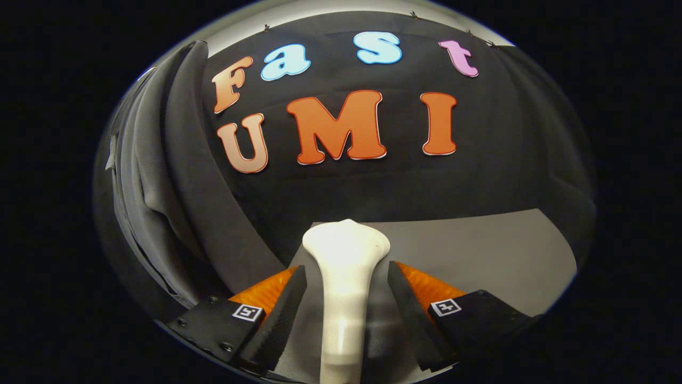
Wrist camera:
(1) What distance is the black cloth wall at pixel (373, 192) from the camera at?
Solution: 0.847 m
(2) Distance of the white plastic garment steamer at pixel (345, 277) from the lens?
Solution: 0.178 m
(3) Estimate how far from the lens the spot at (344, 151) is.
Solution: 0.744 m
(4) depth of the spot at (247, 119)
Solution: 0.675 m
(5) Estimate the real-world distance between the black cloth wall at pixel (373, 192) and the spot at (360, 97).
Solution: 0.512 m
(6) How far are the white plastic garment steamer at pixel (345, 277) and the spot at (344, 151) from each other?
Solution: 0.661 m
